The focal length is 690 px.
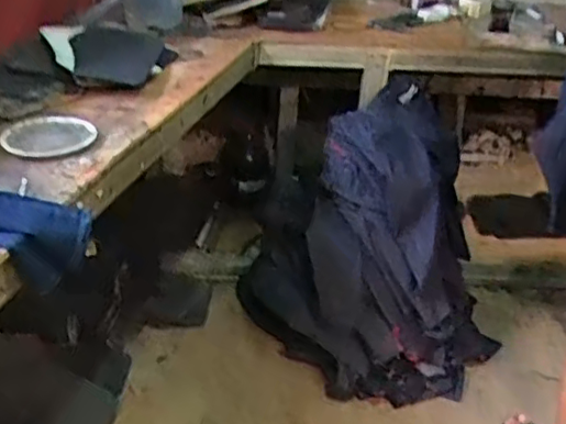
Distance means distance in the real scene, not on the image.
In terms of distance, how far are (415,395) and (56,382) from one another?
41.41 inches

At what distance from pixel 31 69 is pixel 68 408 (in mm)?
906

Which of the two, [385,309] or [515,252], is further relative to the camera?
[515,252]

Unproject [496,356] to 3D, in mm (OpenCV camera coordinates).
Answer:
(692, 469, 2265)

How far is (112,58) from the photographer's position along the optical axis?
5.786ft

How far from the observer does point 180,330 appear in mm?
2345

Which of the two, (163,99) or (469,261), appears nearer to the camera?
(163,99)

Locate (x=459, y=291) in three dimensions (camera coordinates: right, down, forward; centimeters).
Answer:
(57.5, 25.9, 226.8)

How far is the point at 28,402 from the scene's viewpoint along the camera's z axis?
5.940 feet

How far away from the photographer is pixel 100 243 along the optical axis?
2.437 meters

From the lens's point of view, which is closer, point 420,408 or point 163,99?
point 163,99

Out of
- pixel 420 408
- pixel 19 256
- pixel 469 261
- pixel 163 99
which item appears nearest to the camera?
pixel 19 256

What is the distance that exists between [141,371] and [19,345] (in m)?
0.373

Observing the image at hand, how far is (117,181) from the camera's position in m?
1.381

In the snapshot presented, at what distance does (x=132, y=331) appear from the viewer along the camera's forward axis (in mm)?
2274

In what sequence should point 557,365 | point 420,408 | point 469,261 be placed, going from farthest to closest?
point 469,261 > point 557,365 > point 420,408

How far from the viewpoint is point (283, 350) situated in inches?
90.51

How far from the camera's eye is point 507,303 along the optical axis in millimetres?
2270

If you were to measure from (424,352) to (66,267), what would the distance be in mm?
1336

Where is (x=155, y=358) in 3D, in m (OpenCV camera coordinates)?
(-0.399, 0.460, 2.165)

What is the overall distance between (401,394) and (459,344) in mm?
269

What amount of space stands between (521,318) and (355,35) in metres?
1.190

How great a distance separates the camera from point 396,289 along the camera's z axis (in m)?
2.067
